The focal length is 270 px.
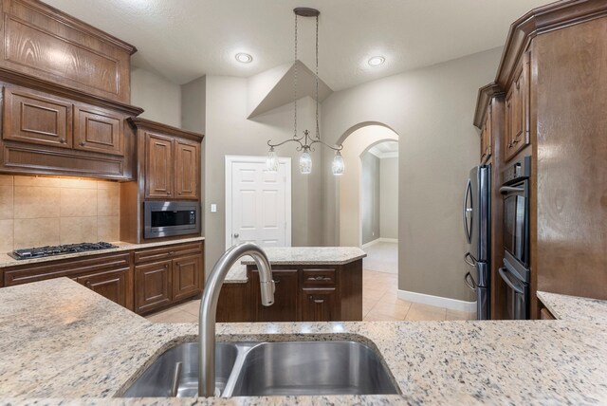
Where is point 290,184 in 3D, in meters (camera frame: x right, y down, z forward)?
(-0.20, -0.29, 4.11)

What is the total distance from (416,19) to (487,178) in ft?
5.56

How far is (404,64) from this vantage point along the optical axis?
344 centimetres

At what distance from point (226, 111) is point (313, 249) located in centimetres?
248

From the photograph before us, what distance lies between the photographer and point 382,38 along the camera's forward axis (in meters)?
2.92

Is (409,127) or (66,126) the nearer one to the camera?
(66,126)

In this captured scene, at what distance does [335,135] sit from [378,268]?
2814mm

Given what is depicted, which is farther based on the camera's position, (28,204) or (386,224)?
(386,224)

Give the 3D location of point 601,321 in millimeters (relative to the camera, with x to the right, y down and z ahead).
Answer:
(1046, 414, 931)

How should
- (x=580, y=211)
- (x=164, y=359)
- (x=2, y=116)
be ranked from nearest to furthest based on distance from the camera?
(x=164, y=359)
(x=580, y=211)
(x=2, y=116)

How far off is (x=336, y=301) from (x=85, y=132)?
303cm

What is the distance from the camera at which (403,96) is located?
3.62m

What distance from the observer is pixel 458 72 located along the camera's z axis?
3248mm

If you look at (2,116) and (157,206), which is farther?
(157,206)

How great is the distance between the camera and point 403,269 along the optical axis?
11.9 feet

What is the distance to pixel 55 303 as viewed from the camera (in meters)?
1.04

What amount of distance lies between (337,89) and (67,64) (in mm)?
3305

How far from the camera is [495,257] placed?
7.25 feet

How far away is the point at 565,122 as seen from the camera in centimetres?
124

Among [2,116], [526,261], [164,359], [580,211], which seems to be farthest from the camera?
[2,116]

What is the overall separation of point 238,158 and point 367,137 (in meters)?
3.00

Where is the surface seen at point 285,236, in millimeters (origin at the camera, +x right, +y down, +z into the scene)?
(-286, 520, 4102)

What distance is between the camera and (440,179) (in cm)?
336
